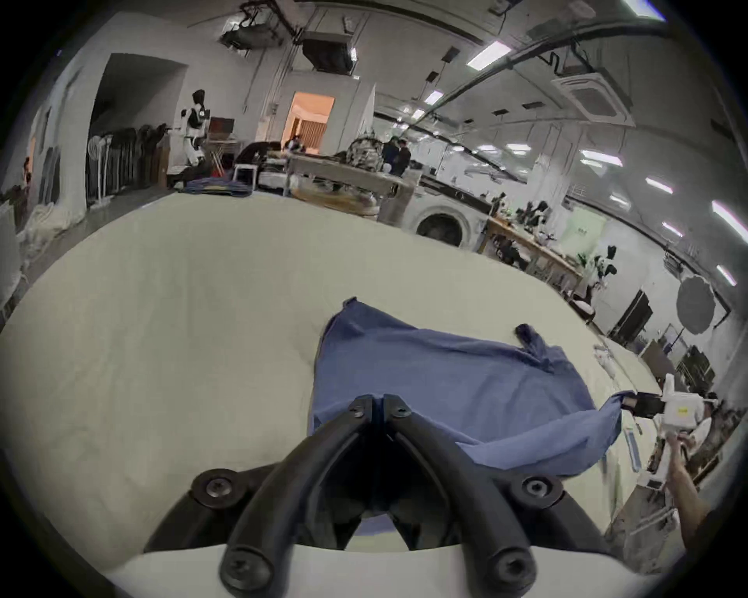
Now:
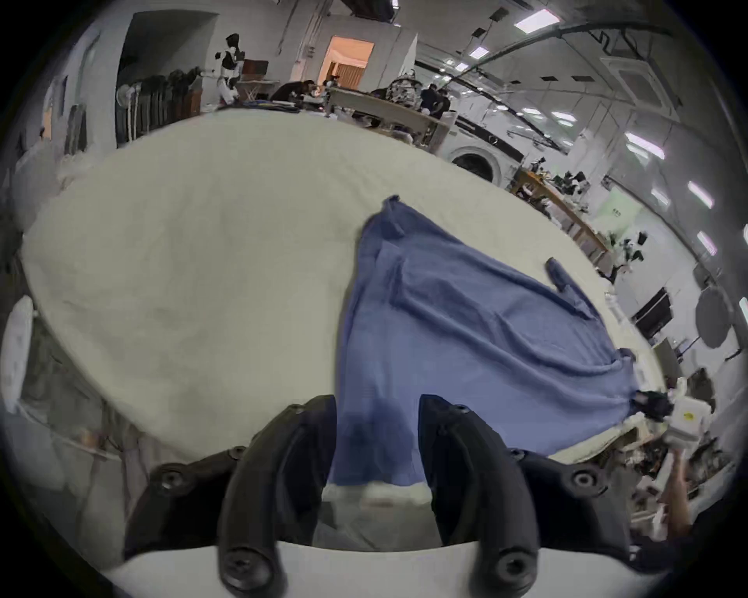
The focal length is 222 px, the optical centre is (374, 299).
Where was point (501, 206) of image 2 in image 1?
[483, 290]
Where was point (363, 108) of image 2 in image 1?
[323, 174]
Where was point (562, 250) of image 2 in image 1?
[548, 318]
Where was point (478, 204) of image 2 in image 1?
[460, 308]
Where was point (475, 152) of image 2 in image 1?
[442, 211]
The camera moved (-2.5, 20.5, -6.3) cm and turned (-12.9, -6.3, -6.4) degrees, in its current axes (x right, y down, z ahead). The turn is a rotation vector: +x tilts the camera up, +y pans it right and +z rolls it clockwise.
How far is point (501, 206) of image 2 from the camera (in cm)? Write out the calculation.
In image 1: (483, 290)
Lens distortion: too large to triangulate
Depth ≈ 66.8 cm
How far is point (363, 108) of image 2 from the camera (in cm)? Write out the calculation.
In image 1: (323, 174)
Lens distortion: too large to triangulate
Depth ≈ 121.4 cm
